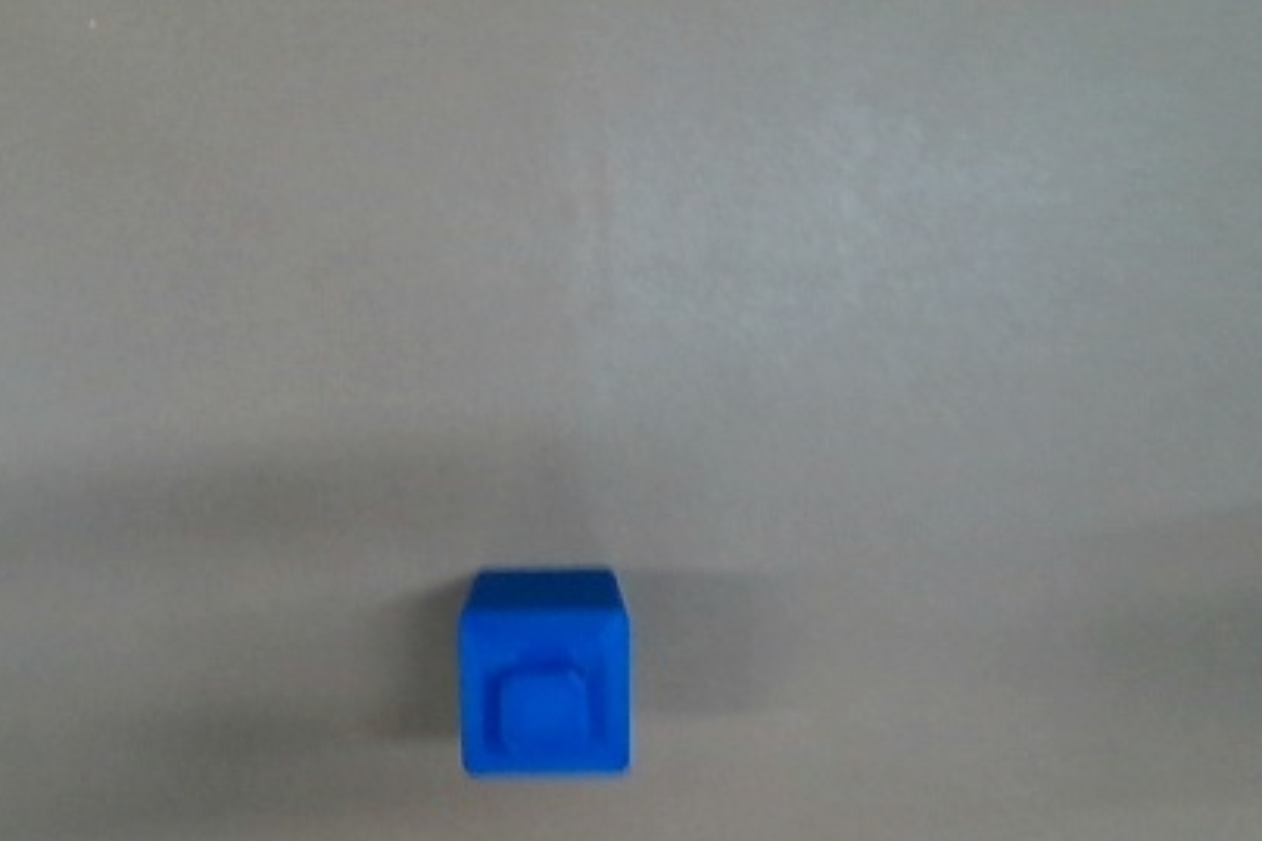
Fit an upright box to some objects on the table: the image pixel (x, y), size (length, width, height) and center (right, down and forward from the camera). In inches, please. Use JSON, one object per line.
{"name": "blue block", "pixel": [543, 655], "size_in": [1.8, 1.7, 3.1], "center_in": [-1.0, 2.7, 13.6]}

